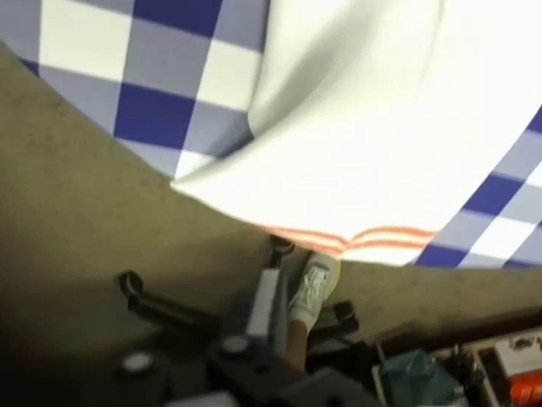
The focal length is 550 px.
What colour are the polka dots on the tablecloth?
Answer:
The tablecloth has no polka dots; it has a checked pattern.
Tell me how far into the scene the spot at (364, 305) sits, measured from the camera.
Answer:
1618 mm.
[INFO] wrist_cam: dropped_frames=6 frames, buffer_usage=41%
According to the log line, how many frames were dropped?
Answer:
6 frames
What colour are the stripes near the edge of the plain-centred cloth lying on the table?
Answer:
The stripes are orange.
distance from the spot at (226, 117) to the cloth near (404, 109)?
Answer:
121 mm.
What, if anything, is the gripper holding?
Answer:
The gripper does not appear to be holding anything.
